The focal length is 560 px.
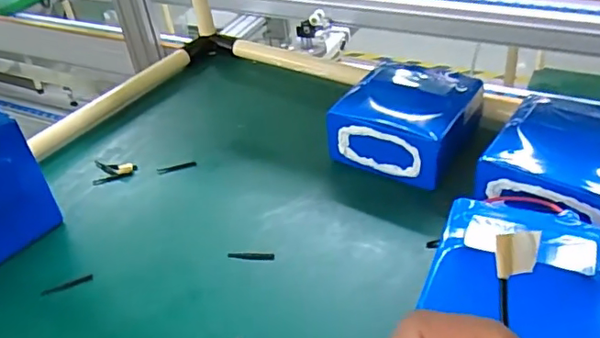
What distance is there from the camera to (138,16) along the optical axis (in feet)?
3.916

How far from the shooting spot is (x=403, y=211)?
609 mm

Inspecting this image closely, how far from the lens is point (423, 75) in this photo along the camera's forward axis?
66.9 cm

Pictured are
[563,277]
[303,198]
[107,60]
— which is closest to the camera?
[563,277]

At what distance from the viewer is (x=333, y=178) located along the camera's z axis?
0.675m

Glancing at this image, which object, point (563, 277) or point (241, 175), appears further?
point (241, 175)

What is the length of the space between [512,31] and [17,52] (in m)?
2.012

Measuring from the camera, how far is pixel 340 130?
64.9cm

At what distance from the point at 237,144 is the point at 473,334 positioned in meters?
0.576

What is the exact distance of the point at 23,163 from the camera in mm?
596

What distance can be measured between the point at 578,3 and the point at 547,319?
0.997 metres

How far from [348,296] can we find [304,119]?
28.0cm

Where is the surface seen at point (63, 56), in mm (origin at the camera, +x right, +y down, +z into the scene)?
(-1023, -487, 2412)

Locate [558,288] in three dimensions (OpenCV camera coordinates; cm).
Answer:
(20.0, 9.3, 43.1)

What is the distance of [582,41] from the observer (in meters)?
1.231

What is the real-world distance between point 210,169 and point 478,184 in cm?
32.8

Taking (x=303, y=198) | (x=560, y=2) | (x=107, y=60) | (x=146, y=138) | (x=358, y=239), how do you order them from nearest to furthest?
(x=358, y=239) → (x=303, y=198) → (x=146, y=138) → (x=560, y=2) → (x=107, y=60)

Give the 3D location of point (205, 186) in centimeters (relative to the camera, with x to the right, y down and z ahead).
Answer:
(-11.6, 2.2, 69.0)

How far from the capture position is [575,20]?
3.822ft

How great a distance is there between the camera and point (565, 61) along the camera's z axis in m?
1.831

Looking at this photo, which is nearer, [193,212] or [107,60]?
[193,212]

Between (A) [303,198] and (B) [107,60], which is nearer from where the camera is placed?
(A) [303,198]

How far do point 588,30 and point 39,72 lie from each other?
2.090 metres
